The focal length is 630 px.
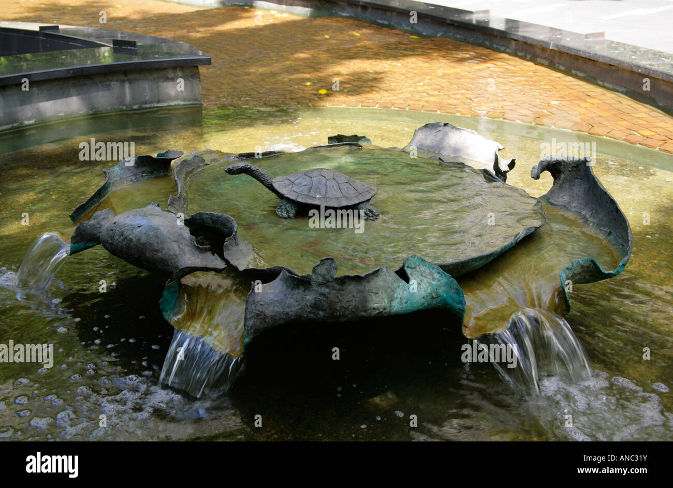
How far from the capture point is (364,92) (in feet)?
30.6

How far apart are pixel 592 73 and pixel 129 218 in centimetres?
837

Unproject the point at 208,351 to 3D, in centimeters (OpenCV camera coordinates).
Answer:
(-68, 57, 337)

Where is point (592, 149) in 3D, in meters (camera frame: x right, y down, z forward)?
(2.93, -1.08, 7.27)

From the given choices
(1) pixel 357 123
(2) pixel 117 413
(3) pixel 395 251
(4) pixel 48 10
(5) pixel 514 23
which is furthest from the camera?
(4) pixel 48 10

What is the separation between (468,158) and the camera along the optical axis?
18.4 feet

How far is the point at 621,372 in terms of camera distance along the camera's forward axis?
365 centimetres

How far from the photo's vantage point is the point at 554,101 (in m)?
8.95

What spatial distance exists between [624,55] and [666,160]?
3.17m

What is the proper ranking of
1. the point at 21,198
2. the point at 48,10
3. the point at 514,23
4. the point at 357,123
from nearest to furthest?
the point at 21,198, the point at 357,123, the point at 514,23, the point at 48,10

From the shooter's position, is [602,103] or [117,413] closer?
[117,413]

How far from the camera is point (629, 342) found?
3.93m

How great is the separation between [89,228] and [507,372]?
2573mm

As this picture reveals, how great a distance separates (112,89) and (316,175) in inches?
185

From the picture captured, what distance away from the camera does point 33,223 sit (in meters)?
5.28

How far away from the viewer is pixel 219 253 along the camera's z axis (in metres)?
3.81

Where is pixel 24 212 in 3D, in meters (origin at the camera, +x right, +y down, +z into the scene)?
(-2.70, -0.27, 5.50)

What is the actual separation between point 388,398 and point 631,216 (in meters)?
3.38

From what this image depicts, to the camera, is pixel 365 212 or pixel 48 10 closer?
pixel 365 212

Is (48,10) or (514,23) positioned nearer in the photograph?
(514,23)

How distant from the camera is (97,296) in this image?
14.1ft

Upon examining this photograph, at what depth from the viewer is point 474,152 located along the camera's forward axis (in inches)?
221

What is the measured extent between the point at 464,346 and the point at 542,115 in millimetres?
5558
